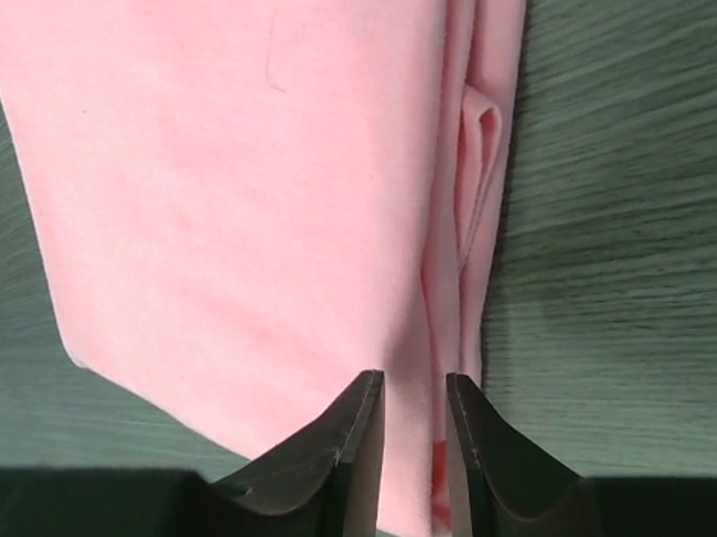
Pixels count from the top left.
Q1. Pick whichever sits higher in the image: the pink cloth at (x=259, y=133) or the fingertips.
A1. the pink cloth at (x=259, y=133)

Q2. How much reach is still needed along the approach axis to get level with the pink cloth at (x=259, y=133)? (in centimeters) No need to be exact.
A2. 6 centimeters

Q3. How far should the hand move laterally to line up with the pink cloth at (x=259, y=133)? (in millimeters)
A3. 43 millimeters to the left

